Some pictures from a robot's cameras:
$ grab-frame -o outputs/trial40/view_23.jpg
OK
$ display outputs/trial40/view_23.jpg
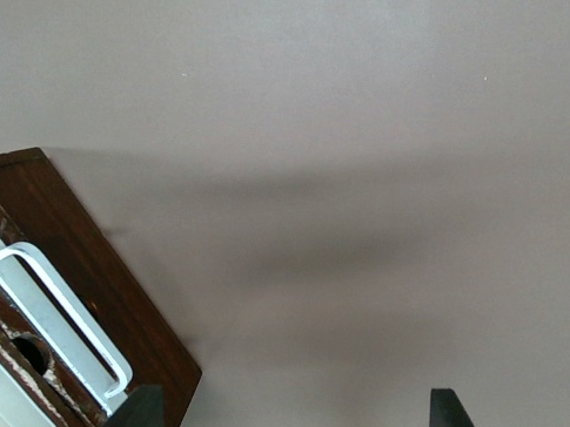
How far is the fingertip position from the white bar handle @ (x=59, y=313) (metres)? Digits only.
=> 0.352
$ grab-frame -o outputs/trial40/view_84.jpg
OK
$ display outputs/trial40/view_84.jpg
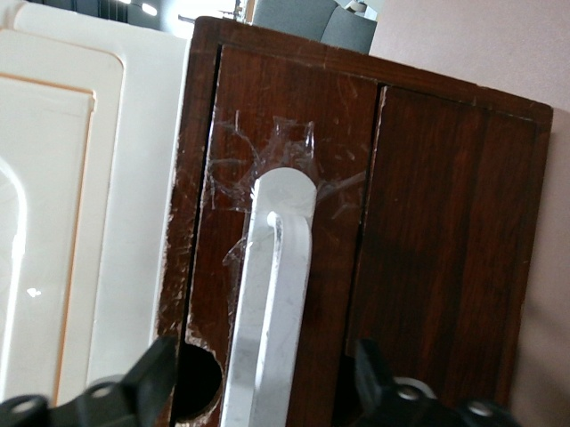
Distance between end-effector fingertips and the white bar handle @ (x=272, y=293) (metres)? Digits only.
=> 0.035
